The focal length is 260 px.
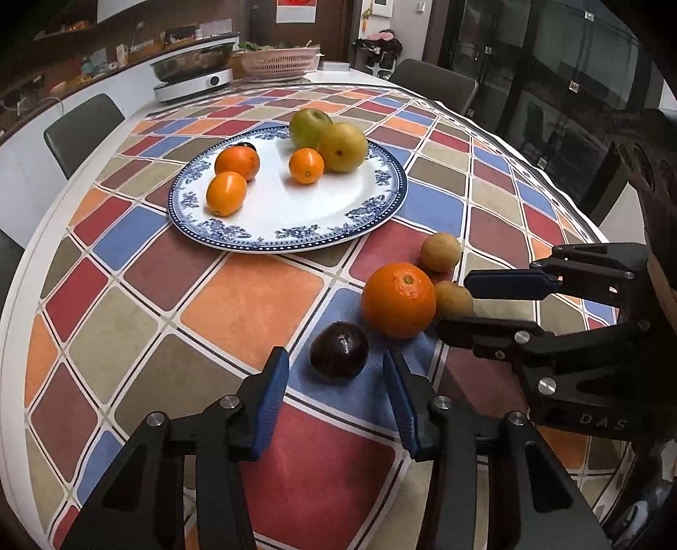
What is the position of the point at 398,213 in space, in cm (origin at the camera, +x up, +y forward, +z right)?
(6.1, 20.4, 5.2)

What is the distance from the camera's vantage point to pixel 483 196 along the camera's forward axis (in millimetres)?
244

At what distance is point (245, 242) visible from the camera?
0.156 metres

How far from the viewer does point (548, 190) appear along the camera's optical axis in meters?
0.307

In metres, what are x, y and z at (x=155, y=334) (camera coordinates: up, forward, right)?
(-0.028, 0.127, -0.108)

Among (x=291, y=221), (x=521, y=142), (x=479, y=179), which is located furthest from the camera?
(x=521, y=142)

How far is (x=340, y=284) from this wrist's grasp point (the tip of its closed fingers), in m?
0.046

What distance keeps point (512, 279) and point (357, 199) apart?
0.434 feet

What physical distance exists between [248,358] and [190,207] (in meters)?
0.134

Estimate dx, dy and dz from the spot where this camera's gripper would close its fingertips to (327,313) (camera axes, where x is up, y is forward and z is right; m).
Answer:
(0.020, 0.015, -0.004)

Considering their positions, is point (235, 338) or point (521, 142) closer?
point (235, 338)

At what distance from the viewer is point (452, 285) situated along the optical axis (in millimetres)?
137

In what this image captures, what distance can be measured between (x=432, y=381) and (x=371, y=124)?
365 millimetres

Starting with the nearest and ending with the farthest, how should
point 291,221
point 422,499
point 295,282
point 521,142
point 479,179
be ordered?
point 422,499 < point 295,282 < point 291,221 < point 479,179 < point 521,142

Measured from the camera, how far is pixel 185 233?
157mm

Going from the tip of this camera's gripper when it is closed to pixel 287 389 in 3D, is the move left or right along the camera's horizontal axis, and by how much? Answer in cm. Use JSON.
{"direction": "left", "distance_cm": 2.4}

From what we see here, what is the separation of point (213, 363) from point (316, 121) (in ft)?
0.765

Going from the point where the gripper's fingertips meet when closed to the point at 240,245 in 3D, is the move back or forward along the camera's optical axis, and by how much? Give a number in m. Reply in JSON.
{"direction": "forward", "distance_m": 0.023}

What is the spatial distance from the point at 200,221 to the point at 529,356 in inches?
8.22

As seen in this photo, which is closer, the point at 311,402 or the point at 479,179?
the point at 311,402

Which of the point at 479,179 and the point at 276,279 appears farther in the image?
the point at 479,179

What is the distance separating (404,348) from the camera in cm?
13.6

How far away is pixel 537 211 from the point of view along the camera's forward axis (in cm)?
25.0

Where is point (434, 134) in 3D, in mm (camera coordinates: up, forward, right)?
(247, 346, 159)

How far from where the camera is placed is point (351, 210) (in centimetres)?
18.7

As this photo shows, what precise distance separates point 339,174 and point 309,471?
229mm

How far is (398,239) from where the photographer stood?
0.185 metres
